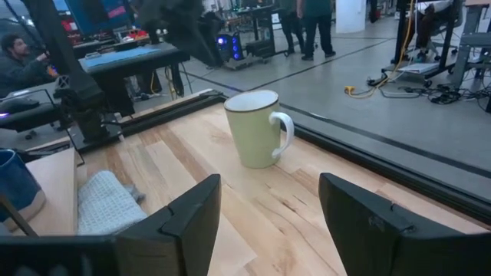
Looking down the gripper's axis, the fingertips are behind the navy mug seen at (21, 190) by 7.6 inches.
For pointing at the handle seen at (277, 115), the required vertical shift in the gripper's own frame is down.
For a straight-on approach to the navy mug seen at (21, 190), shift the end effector 12.4 inches to the left and 5.0 inches down.
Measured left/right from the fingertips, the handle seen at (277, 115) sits 1.5 inches to the right.
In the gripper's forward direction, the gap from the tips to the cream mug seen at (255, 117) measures 11.1 inches.
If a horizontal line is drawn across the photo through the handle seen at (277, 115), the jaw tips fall below it.
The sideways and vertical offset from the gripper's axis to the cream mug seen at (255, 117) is 0.1 inches to the right and 1.9 inches down.
